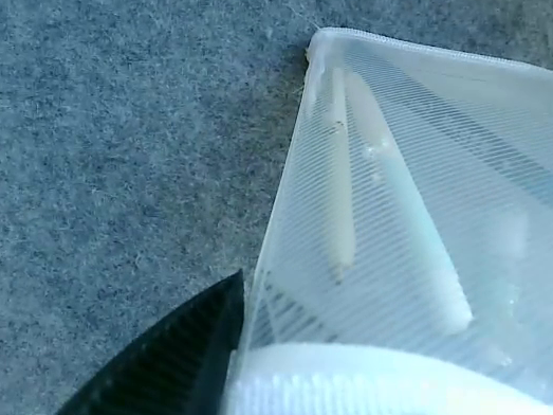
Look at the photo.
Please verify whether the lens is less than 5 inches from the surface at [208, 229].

no

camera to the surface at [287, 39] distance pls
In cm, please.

Around 28.3 centimetres.

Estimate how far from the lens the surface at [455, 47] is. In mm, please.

The depth is 280 millimetres.

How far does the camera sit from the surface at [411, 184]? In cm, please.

Estimated at 24.5 centimetres.

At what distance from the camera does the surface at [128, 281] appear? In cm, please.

It's roughly 27.9 centimetres from the lens.

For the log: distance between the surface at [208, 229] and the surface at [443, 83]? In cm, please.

Just about 15.9 centimetres.

